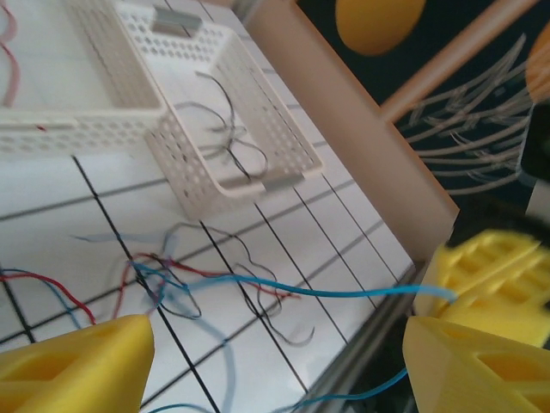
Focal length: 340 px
Depth of pixel (168,186) from the viewer? Use m.
Roughly 0.417 m from the viewpoint.
Compute the depth of pixel (237,117) in camera coordinates. Use m.
Pixel (237,117) sits about 0.574 m away.
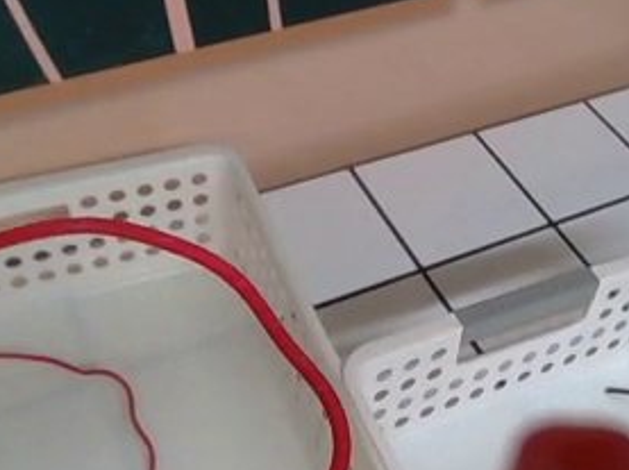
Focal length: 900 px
Depth of pixel (237,309) from the viewer? Use m.
Roughly 0.517 m from the viewpoint.
Compute the depth of pixel (98,214) in camera coordinates. Use m.
Pixel (98,214) sits about 0.487 m away.
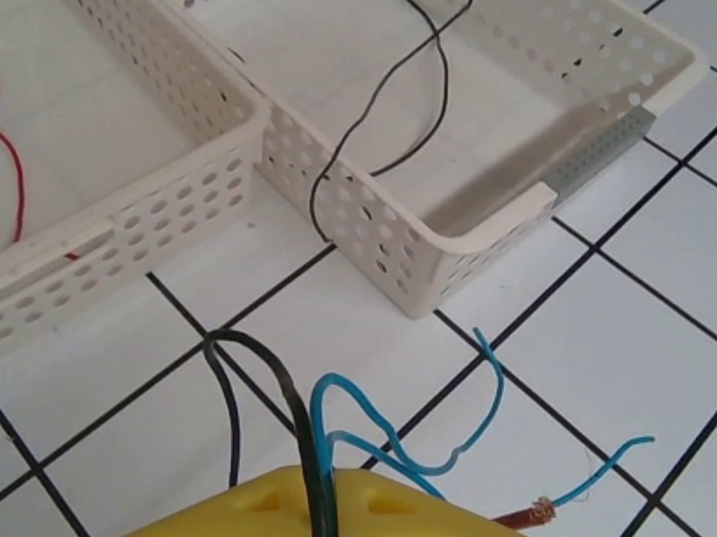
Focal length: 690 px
Depth of pixel (396,305) from the viewer? Use m.
Roughly 0.371 m from the viewpoint.
Compute the depth of pixel (147,352) in camera coordinates. Use m.
Pixel (147,352) sits about 0.342 m away.
